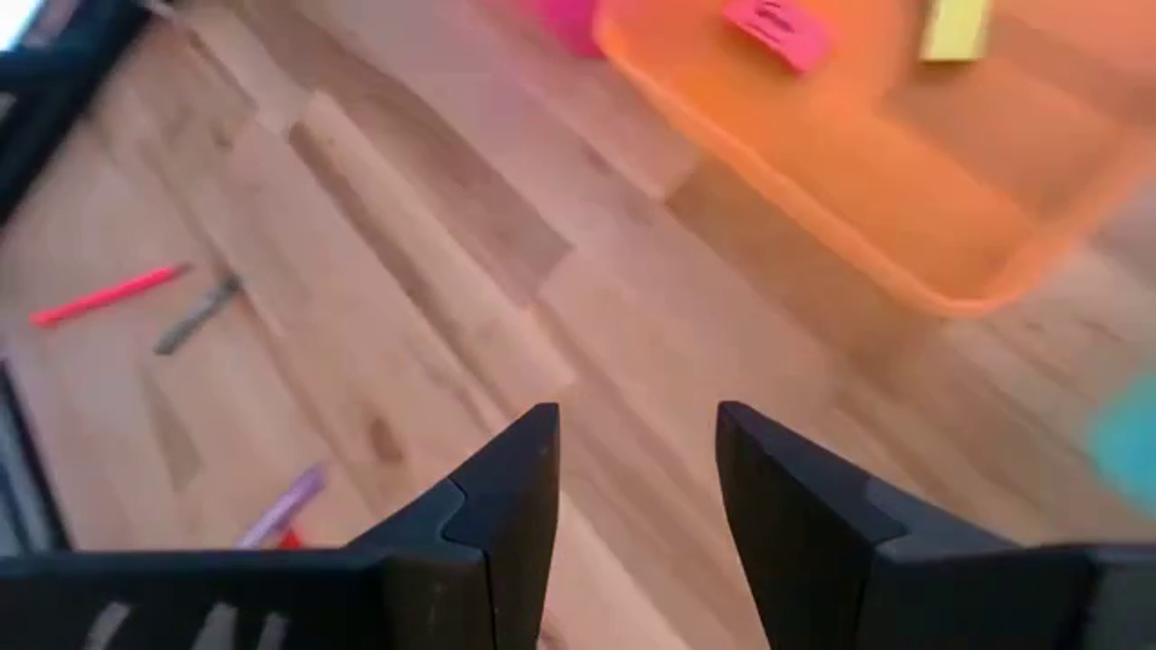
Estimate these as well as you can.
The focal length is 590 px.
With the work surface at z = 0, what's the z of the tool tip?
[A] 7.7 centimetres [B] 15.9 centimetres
B
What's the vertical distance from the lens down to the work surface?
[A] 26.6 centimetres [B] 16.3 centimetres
A
